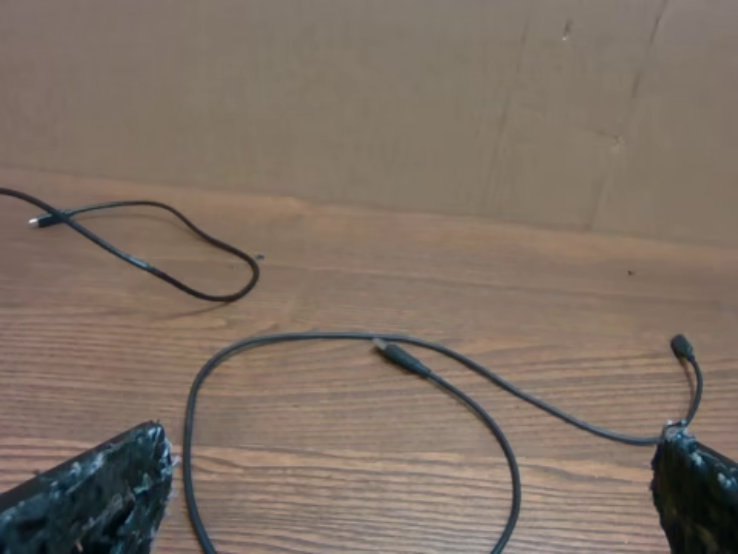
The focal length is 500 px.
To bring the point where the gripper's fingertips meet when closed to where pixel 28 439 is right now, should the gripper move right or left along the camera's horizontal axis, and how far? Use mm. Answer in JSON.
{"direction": "left", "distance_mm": 195}

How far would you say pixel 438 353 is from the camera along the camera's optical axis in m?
0.386

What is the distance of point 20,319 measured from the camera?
38.0 cm

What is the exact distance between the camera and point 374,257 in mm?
510

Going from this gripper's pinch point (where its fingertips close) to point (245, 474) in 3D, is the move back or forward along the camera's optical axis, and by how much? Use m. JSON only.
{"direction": "forward", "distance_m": 0.188}

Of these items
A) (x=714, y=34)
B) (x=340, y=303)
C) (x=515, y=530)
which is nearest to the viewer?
(x=515, y=530)

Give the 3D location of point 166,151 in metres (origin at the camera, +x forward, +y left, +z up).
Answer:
(0.598, 0.230, 0.144)

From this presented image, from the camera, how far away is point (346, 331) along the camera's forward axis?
0.399m

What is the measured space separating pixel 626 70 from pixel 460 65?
0.191m

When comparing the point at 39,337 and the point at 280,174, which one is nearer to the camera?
the point at 39,337

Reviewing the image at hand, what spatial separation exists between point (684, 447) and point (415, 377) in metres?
0.285

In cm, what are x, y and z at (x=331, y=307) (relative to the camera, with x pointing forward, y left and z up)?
(42.8, 3.1, -2.5)

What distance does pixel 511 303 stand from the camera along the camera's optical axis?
1.506 feet

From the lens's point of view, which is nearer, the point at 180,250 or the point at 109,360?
the point at 109,360

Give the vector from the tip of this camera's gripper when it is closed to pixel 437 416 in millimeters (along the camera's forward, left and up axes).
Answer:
(235, -37, -59)

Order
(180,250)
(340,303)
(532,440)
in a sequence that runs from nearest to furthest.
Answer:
(532,440)
(340,303)
(180,250)

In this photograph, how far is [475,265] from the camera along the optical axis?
0.515 m

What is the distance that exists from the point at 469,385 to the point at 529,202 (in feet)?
1.107

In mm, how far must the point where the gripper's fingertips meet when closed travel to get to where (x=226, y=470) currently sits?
220

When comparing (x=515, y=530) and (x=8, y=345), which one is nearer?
(x=515, y=530)

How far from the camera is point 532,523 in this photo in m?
0.266

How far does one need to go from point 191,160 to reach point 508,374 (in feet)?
1.445

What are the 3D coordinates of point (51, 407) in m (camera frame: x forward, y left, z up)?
(0.313, 0.186, -0.077)

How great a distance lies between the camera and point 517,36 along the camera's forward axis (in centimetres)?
52.7

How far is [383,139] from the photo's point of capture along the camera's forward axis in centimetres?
58.5

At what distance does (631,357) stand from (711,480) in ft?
1.226

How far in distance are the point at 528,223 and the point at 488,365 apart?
305 mm
